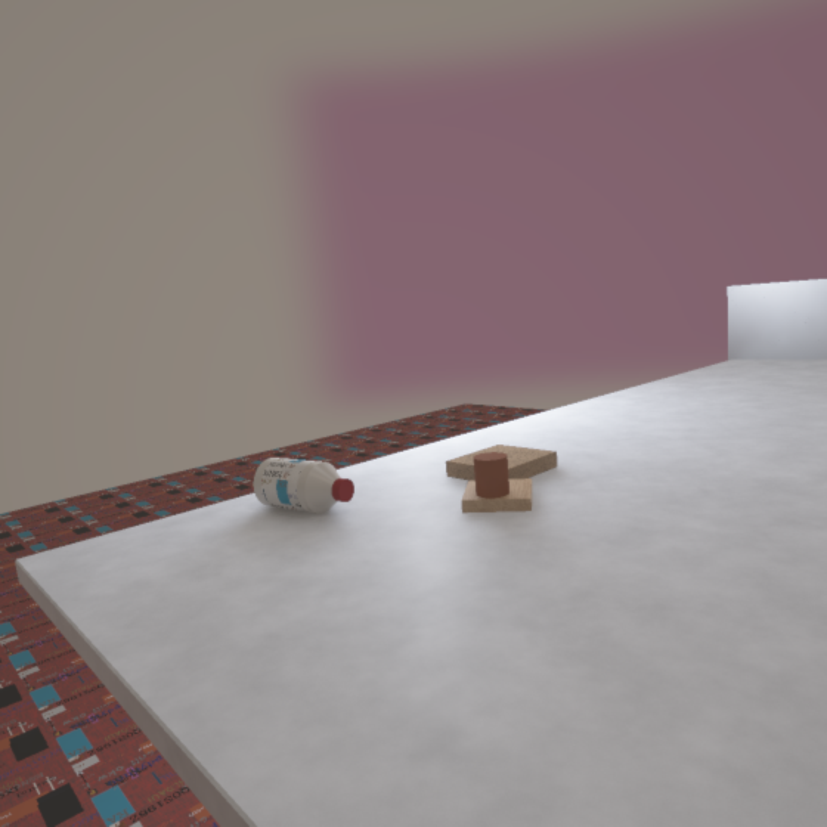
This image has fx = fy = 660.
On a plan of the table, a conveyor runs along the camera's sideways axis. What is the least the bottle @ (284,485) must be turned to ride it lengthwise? 35°.
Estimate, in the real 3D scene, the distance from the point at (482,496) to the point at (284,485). 256 millimeters.
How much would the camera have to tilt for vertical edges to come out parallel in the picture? 9°.
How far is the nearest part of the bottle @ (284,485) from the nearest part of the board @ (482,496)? 140 millimeters.
